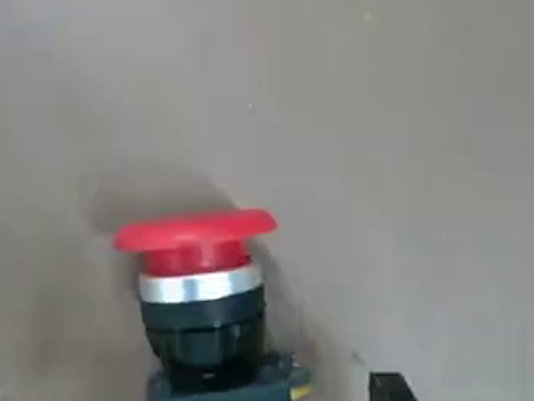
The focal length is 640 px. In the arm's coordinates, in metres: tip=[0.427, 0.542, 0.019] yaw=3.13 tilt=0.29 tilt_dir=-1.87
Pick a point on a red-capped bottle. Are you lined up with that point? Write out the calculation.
Red-capped bottle: pixel (201, 321)
Spot straight below the gripper: (187, 380)
Offset right in the picture ≈ 0.003 m
Offset up in the picture ≈ 0.016 m
Picture right, in the arm's axes = (cos(yaw), sin(yaw)) = (cos(3.13), sin(3.13)) = (-1.000, 0.012)
Picture up, in the arm's axes = (-sin(yaw), cos(yaw)) = (-0.012, -1.000)
Move = offset right × picture right + offset up × picture up = 0.003 × (-1.000, 0.012) + 0.016 × (-0.012, -1.000) = (-0.003, -0.016) m
Goal = tip + move = (0.427, 0.542) + (-0.003, -0.016) = (0.424, 0.526) m
Distance to move = √((-0.003)² + (-0.016)²) = 0.016 m
Lined up (within 0.02 m)? 0.016 < 0.02, so yes
